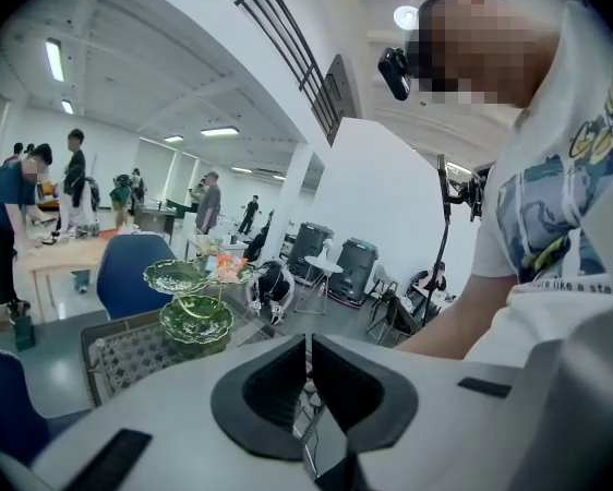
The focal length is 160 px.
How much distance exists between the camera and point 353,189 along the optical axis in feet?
10.656

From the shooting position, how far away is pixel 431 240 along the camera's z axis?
104.86 inches

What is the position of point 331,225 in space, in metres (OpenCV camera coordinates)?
(0.512, -0.425, 3.415)

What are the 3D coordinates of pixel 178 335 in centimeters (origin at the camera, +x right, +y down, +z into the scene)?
(-38.9, 26.7, 38.4)

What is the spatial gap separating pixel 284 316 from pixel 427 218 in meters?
3.011

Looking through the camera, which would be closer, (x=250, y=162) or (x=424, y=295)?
(x=424, y=295)

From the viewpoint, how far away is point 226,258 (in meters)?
0.420

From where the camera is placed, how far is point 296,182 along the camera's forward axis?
278.6cm

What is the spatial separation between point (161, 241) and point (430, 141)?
26.636ft

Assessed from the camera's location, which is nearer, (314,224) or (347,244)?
(347,244)

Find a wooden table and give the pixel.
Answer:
[65,254]

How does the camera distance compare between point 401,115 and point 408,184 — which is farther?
point 401,115

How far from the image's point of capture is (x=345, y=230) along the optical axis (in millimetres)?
3303

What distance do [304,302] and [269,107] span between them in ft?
8.906

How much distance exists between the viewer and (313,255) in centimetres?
284.9

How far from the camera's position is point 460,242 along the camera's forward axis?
2.437 m

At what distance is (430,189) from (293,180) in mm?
2583

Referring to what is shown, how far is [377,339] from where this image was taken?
1.865 m
